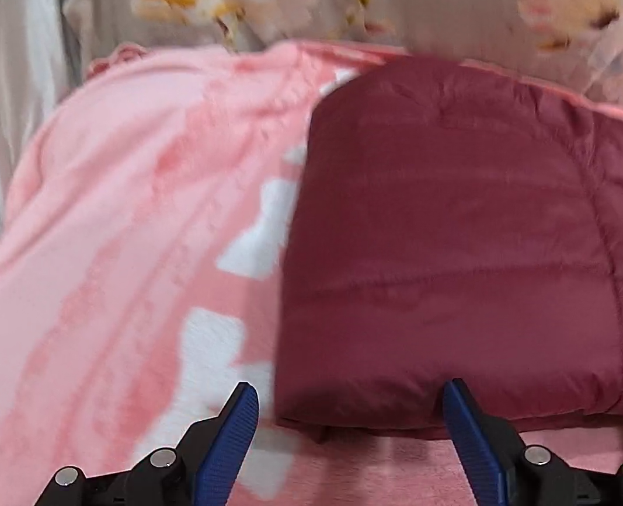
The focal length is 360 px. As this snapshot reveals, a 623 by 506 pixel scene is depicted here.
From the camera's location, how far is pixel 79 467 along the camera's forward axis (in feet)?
0.48

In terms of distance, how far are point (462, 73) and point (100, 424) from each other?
0.35 m

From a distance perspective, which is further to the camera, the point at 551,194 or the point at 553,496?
the point at 551,194

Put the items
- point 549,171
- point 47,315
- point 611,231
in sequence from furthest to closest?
point 47,315 > point 549,171 > point 611,231

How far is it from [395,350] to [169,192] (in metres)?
0.29

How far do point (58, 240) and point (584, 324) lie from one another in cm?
41.7

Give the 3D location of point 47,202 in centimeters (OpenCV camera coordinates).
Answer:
(-29.6, -6.4, 31.9)

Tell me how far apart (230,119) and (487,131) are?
0.28 m

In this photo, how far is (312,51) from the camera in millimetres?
494

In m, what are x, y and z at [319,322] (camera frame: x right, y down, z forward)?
(0.003, 0.028, 0.143)

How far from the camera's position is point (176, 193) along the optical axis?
33.8cm

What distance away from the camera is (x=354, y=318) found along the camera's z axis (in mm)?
137

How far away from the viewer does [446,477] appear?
13.5 centimetres

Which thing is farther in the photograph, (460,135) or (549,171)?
(460,135)

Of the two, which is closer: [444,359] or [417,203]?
[444,359]

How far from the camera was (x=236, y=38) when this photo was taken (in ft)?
1.63

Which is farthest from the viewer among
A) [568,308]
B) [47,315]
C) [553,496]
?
[47,315]

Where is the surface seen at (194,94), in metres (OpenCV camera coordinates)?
(-0.139, -0.187, 0.378)

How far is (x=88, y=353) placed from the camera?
0.21 m

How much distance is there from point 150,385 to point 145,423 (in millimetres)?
24

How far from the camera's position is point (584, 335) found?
0.10m

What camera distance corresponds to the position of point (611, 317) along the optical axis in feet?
0.35

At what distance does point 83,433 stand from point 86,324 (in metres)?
0.09
